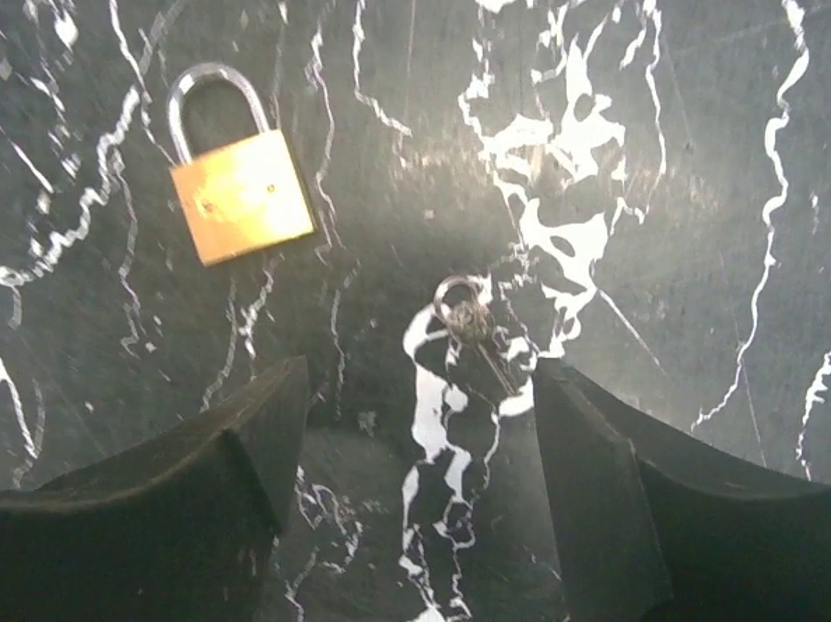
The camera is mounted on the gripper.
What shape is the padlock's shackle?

An upside-down U

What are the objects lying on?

A dark, white-veined marble-look surface

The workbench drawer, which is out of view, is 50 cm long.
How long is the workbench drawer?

50 cm

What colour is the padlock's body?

The padlock's body is a golden brass colour.

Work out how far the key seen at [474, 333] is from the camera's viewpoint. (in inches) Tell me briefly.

7.6 inches from the camera.

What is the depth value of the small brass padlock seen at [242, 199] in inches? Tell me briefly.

Close to 7.1 inches.

